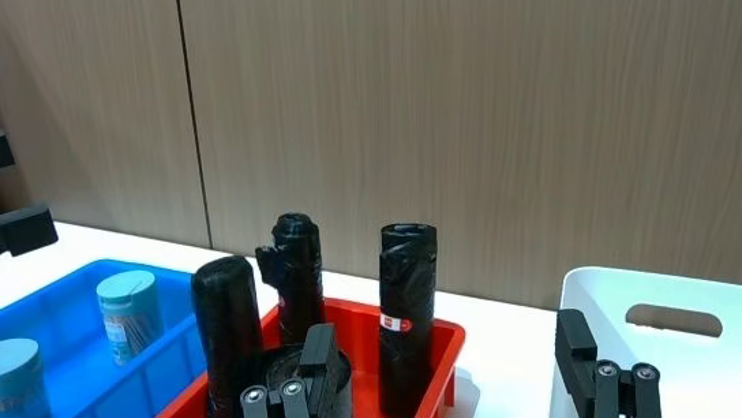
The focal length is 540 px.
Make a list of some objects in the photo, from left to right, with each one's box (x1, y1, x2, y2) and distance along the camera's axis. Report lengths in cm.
1. blue canister: [95, 270, 162, 365]; 47.9 cm
2. black plastic bag roll: [255, 213, 325, 344]; 44.1 cm

